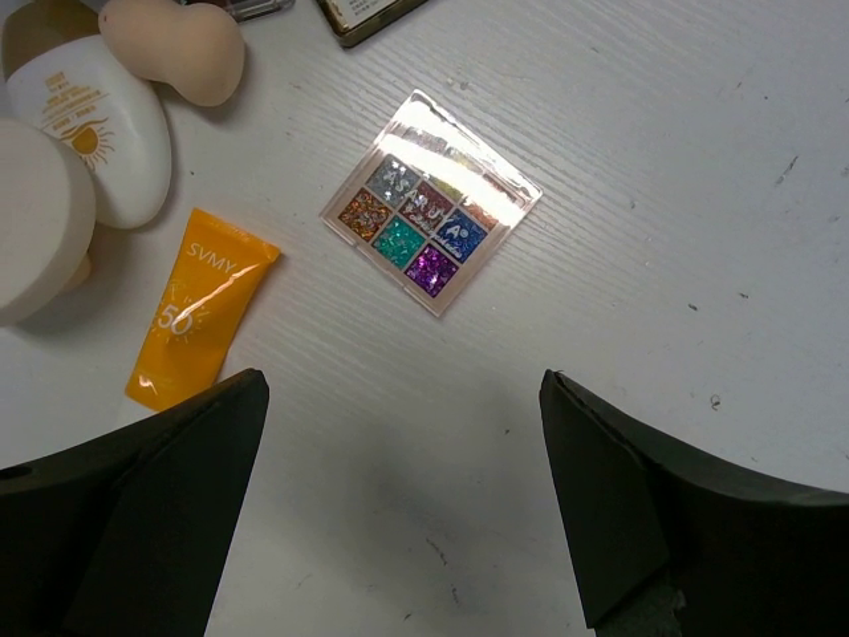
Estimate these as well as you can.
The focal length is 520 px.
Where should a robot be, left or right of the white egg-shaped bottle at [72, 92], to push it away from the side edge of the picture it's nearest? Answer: left
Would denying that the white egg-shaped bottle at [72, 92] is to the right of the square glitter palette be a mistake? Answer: no
